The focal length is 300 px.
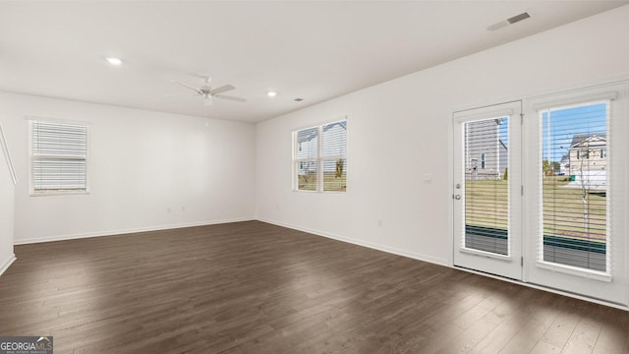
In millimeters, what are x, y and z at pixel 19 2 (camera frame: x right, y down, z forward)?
(-2497, -1475, 2510)

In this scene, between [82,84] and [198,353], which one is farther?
[82,84]

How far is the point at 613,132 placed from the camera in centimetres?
266

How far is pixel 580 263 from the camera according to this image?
9.32 feet

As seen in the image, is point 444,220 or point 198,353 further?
point 444,220

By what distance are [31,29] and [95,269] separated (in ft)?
9.00

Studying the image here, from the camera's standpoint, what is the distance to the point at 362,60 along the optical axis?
379 cm

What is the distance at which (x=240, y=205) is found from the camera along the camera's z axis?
7.95m

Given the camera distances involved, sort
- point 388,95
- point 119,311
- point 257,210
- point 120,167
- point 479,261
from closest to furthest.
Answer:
1. point 119,311
2. point 479,261
3. point 388,95
4. point 120,167
5. point 257,210

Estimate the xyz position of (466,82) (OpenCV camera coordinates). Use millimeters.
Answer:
(1887, -1179, 3689)

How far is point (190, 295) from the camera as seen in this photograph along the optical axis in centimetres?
293

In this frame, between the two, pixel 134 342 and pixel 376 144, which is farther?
pixel 376 144

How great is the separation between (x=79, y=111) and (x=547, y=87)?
7.46 m

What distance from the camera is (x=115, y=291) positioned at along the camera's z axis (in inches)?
119

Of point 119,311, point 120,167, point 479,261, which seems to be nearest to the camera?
point 119,311

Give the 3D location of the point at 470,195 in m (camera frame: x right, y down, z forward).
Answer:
(1.92, 0.22, 3.66)

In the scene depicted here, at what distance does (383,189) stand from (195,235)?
12.6ft

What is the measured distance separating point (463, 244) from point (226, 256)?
3.25 m

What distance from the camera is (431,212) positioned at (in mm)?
4027

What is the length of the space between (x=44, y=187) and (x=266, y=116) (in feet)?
14.9

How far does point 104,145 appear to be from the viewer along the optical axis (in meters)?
6.01

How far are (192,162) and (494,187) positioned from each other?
6268mm

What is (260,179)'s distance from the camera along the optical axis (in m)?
7.98
